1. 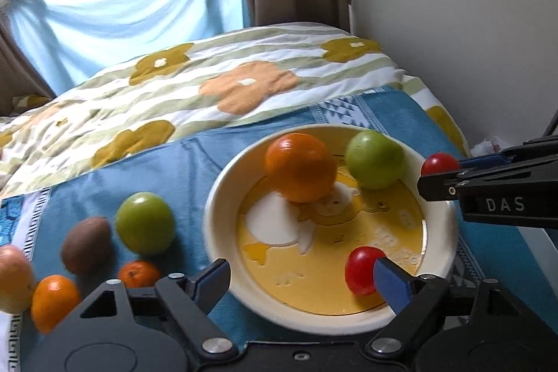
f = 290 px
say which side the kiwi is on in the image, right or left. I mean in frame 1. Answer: Left
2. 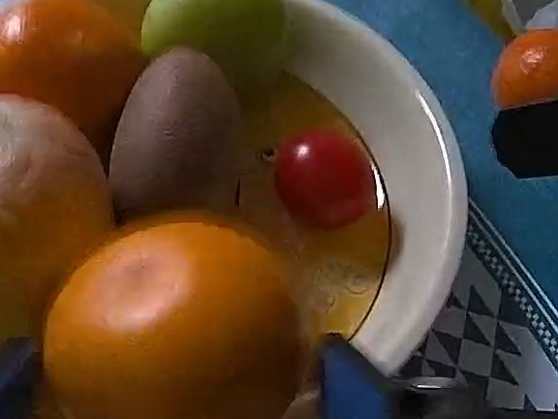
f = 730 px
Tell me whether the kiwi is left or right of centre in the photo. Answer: Left
